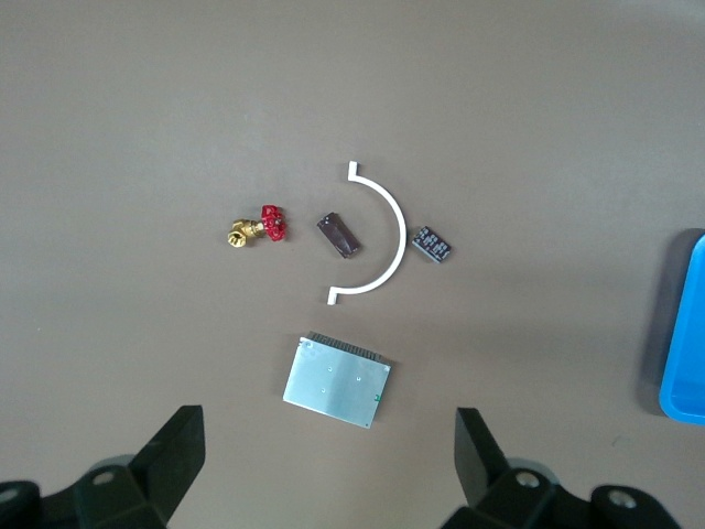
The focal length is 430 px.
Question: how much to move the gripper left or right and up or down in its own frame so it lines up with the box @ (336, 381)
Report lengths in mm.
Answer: left 18 mm; down 131 mm

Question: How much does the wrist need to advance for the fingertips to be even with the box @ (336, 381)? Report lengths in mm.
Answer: 418 mm

